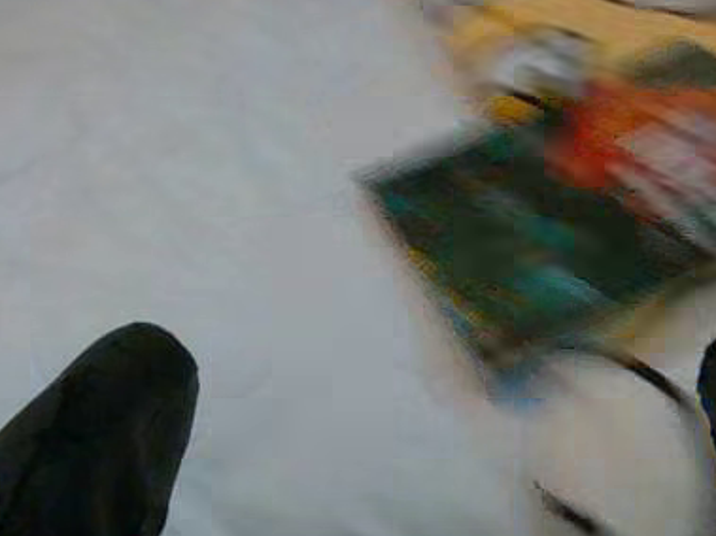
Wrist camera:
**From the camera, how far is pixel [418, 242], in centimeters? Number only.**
35.5

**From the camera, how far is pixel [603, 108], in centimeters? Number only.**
38.1

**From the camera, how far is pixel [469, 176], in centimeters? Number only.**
37.3

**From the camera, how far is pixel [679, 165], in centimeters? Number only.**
34.3

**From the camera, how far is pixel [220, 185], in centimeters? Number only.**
42.2

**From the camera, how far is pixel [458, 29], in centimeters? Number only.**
46.7

